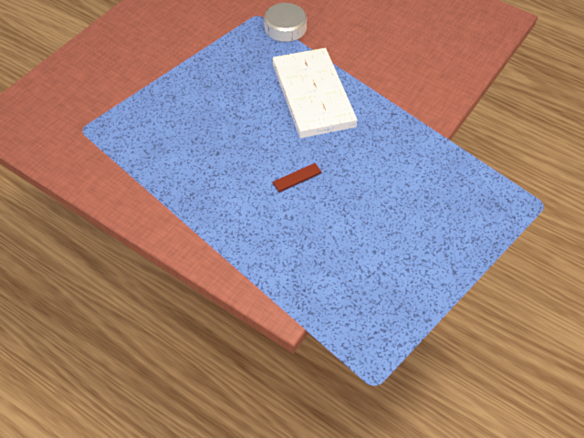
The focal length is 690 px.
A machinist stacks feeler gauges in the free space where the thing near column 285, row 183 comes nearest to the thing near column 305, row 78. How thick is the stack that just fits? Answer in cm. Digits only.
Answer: 6
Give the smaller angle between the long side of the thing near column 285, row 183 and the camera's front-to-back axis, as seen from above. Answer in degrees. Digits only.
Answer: 59
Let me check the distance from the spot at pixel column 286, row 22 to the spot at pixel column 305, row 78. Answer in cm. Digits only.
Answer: 15
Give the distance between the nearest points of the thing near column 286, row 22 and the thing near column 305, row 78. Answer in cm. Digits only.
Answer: 5
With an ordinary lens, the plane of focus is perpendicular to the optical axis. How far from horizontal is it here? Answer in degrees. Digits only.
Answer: 34
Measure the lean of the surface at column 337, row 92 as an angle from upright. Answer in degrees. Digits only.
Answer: 90
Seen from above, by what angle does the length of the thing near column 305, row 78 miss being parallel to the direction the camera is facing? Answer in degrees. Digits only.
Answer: 16
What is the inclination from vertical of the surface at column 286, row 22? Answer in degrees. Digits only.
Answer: 90
